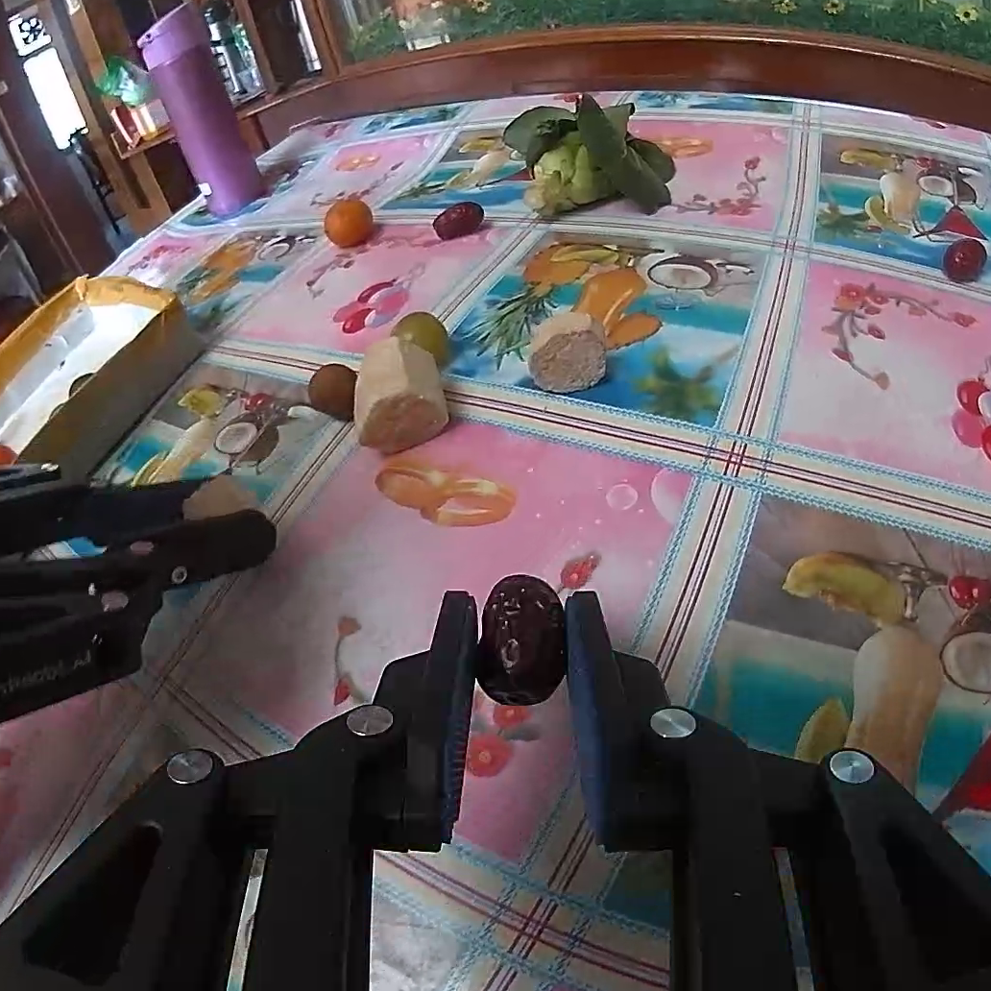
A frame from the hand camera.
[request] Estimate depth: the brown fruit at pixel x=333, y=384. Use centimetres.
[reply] Around 22.3 cm.
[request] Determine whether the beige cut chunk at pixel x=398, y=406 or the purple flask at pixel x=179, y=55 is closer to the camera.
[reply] The beige cut chunk is closer to the camera.
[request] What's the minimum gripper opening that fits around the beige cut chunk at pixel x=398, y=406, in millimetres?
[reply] Just about 31 mm.
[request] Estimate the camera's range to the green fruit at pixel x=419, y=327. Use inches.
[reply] Estimated at 9.2 in.
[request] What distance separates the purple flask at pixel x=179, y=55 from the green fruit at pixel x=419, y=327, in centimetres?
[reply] Roughly 43.0 cm in a straight line.
